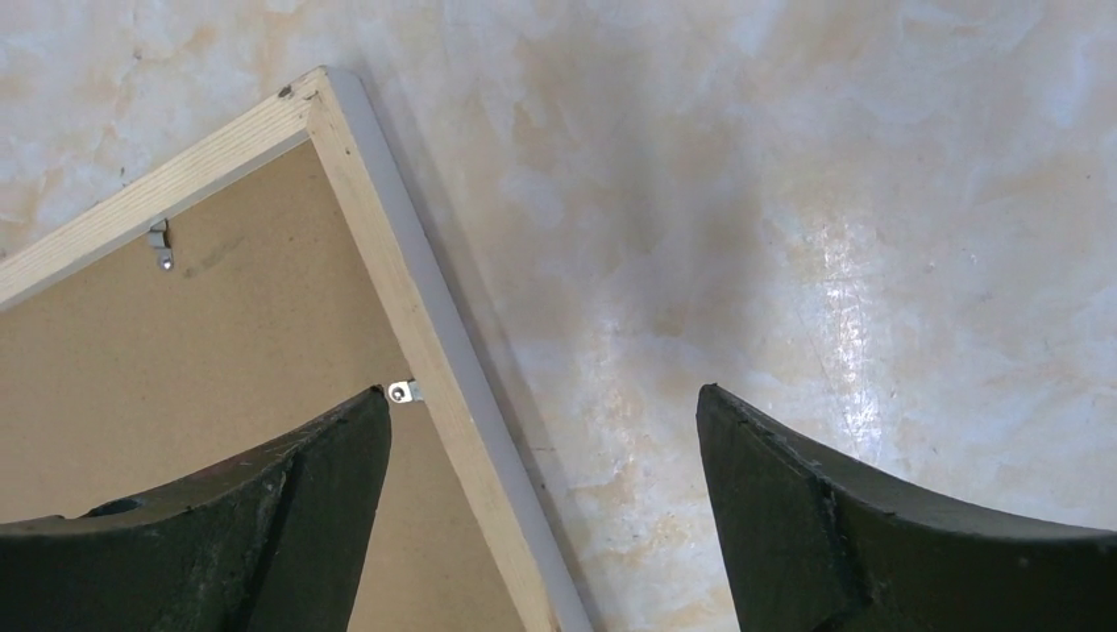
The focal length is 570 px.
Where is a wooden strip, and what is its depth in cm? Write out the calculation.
Pixel: (347, 137)
Opposite edges: (412, 369), (469, 345)
Apparent size = √((469 − 412)² + (369 − 345)²) = 62 px
Actual size ≈ 2.2 cm
Depth = focal length × actual size / apparent size = 570 × 2.2 / 62 = 20.2 cm
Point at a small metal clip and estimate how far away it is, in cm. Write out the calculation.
Pixel: (157, 233)
Opposite edges: (156, 224), (164, 269)
Apparent size = √((164 − 156)² + (269 − 224)²) = 46 px
Actual size ≈ 1.8 cm
Depth = focal length × actual size / apparent size = 570 × 1.8 / 46 = 22.3 cm
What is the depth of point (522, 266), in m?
0.20
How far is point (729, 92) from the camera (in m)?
0.17
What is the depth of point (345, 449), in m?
0.11
